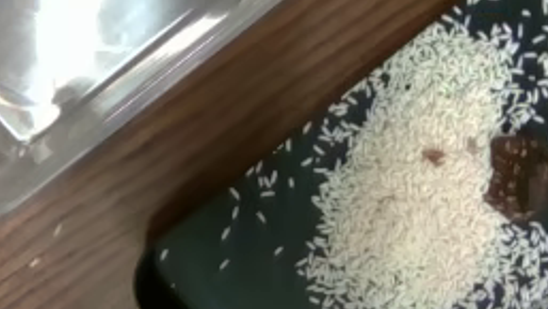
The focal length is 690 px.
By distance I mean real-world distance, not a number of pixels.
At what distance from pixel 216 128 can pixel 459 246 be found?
0.455 feet

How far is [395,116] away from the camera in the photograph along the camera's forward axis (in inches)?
14.09

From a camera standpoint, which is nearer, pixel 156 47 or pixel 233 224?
pixel 156 47

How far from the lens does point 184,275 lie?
35.0 centimetres

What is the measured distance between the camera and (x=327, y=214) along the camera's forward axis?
0.359 m

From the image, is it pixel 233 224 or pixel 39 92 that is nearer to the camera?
pixel 39 92

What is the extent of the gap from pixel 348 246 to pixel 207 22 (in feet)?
0.437

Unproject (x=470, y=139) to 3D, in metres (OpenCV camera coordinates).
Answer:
(0.096, -0.008, 0.367)

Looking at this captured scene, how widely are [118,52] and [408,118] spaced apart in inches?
5.81

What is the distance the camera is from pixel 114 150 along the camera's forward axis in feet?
1.099

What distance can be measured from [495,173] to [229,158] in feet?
0.442

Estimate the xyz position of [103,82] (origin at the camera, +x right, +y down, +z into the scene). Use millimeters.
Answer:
(-83, -35, 326)

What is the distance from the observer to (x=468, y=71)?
0.362 metres

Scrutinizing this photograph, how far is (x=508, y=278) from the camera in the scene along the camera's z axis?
1.256 ft

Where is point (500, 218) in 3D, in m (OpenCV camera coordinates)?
(0.113, 0.032, 0.377)

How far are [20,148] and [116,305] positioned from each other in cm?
9.3

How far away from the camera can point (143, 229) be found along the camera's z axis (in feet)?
1.128

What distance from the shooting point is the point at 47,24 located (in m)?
0.317

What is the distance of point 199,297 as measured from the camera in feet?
1.158

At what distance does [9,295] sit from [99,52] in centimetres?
13.0
